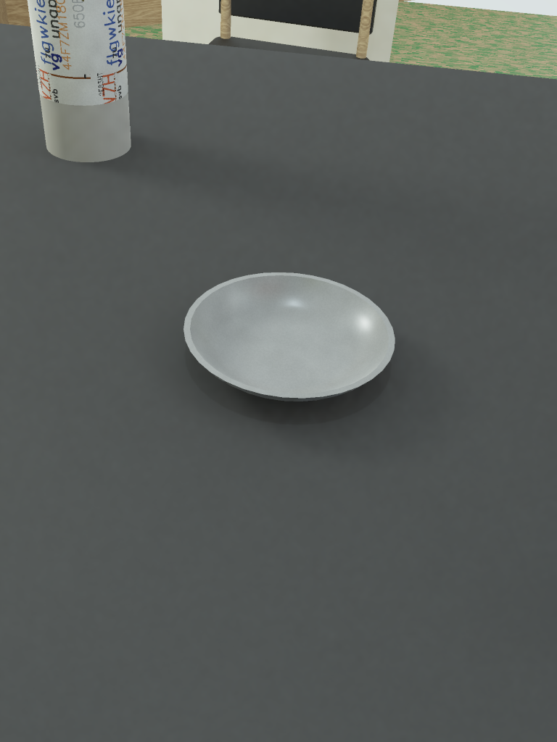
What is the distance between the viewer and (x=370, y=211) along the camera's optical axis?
1.670 feet

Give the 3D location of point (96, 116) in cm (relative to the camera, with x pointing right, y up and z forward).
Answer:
(-12.2, 17.2, 52.0)

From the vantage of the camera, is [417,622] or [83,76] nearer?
[417,622]

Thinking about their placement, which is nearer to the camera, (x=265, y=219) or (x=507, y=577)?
(x=507, y=577)

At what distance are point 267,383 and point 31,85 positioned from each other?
42.6cm

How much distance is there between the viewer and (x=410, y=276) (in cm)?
44.9

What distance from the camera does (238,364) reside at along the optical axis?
0.368m

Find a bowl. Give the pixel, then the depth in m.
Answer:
(289, 336), 0.388 m

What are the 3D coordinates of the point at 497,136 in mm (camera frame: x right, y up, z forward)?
(178, 190, 625)

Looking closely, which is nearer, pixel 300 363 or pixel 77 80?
pixel 300 363

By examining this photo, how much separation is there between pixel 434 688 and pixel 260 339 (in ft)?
0.619

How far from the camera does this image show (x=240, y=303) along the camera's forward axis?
39.7cm

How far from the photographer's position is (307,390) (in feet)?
1.167

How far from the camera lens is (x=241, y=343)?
1.251ft

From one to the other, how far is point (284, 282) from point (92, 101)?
0.212 meters

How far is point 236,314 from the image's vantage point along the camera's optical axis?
1.294ft

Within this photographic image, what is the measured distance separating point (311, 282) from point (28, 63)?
17.07 inches

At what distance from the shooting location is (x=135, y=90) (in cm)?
65.1
